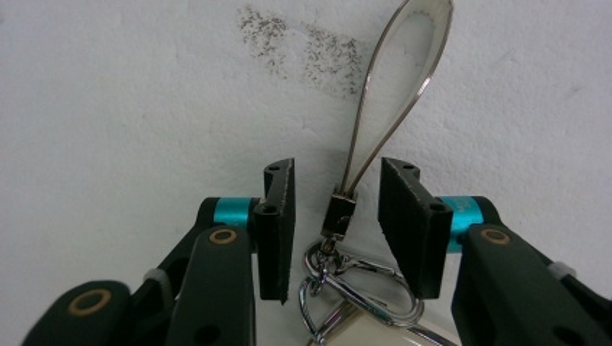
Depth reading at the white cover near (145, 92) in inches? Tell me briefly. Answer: Approximately 5.1 inches.
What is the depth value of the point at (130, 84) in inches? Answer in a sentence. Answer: It's 5.1 inches away.
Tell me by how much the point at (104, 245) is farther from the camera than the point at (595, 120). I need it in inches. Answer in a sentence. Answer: I'd say 0.8 inches.
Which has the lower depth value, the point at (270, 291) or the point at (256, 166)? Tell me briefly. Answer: The point at (270, 291).
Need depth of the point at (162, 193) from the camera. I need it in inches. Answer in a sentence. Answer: It's roughly 5.1 inches from the lens.
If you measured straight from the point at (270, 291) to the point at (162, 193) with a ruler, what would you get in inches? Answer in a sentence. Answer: My estimate is 3.1 inches.
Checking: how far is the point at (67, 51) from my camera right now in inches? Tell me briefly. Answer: Maybe 5.2 inches.
